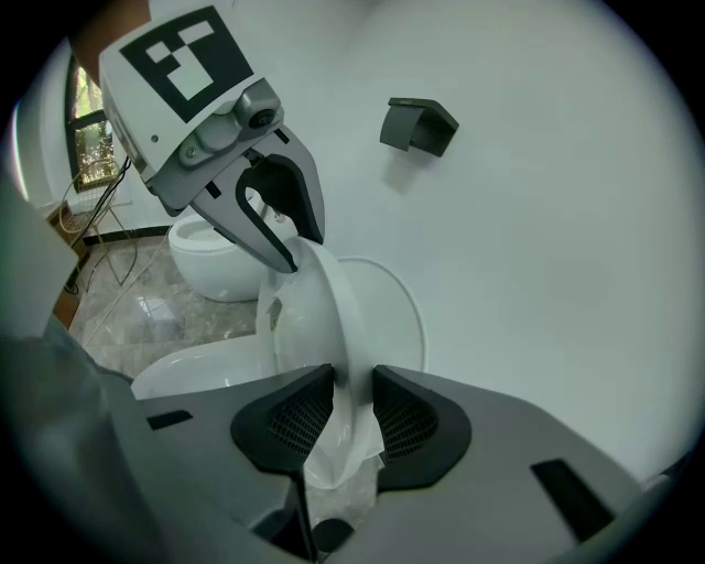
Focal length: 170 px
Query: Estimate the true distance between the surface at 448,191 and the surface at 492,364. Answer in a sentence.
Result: The surface at 492,364 lies at a distance from the surface at 448,191 of about 15.8 in.
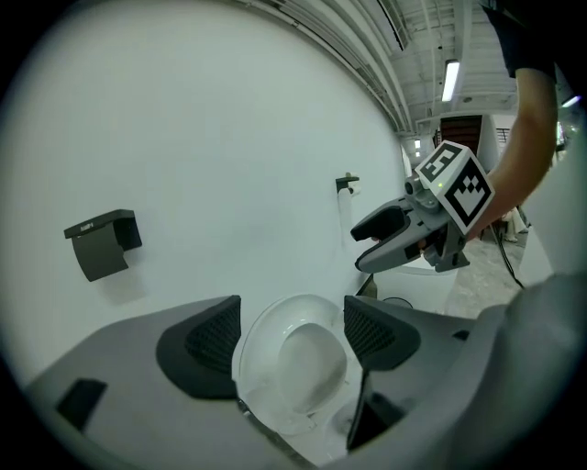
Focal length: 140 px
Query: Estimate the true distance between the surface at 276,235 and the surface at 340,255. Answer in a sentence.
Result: The surface at 340,255 lies at a distance from the surface at 276,235 of about 21.7 in.
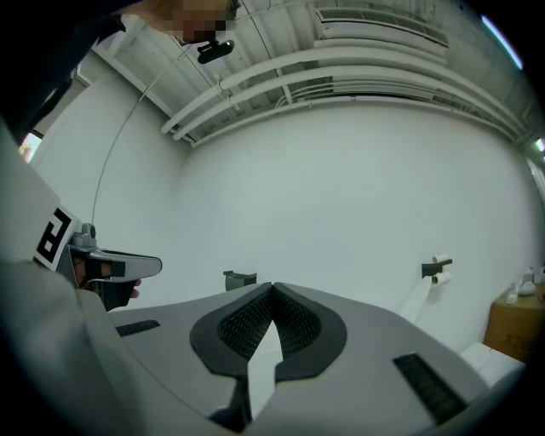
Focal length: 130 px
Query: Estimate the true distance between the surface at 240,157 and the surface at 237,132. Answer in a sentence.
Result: The surface at 237,132 lies at a distance from the surface at 240,157 of about 17.0 in.
